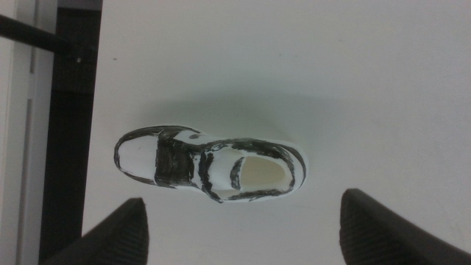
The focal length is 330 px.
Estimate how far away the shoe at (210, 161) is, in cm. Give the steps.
Physical size ≈ 4.4 cm
Edge pixels: (205, 193), (214, 137)
Apparent size = sqrt((214 - 205)^2 + (193 - 137)^2) = 57 px
Distance = focal length * physical size / apparent size = 330 * 4.4 / 57 = 25.5 cm
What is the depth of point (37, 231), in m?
0.385
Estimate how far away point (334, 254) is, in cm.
30.3
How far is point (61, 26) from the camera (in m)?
0.373
